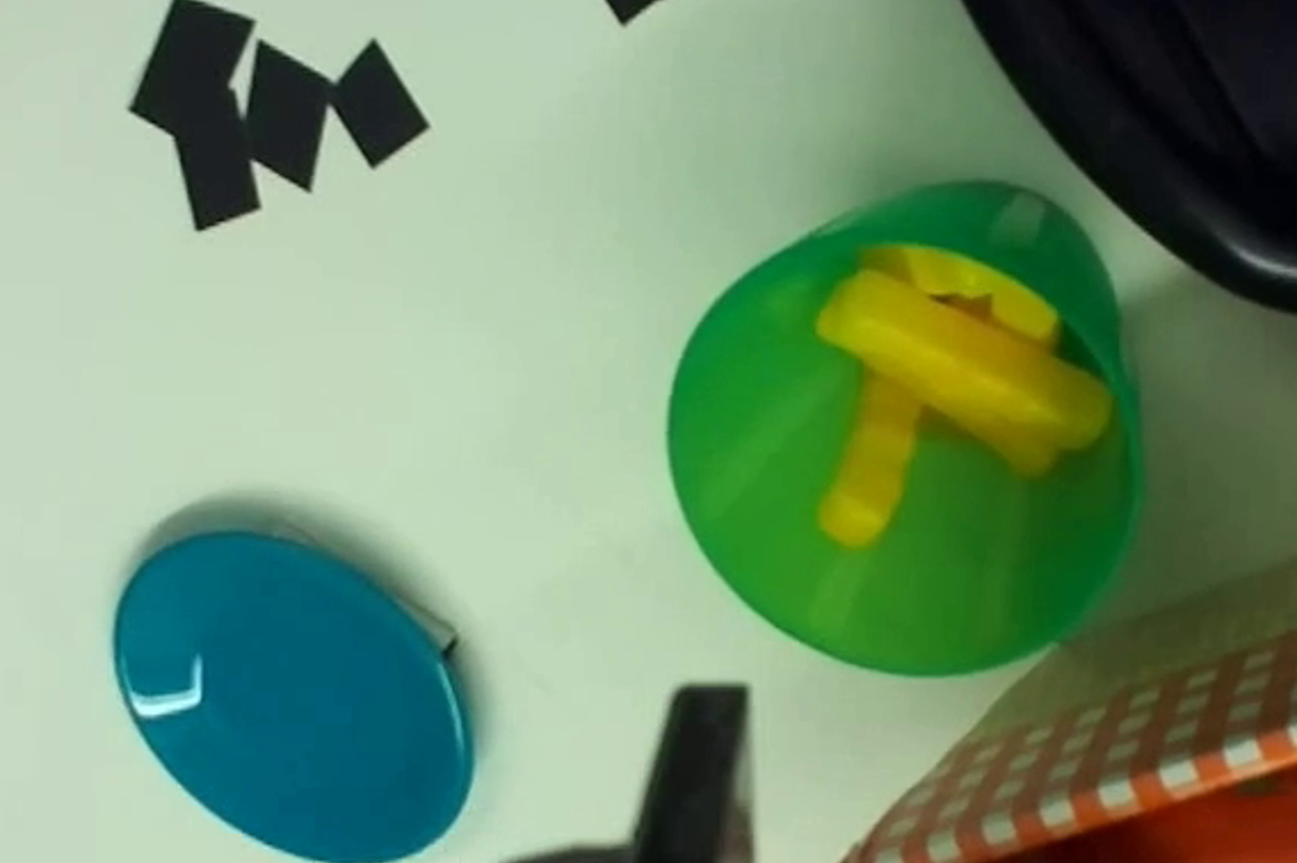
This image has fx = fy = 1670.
need width of the blue lid at pixel 288,690
1: 201 millimeters
2: 99 millimeters
2
Which of the blue lid at pixel 288,690 and the green cup at pixel 980,576 is at the front, depth-wise?
1: the blue lid
2: the green cup
2
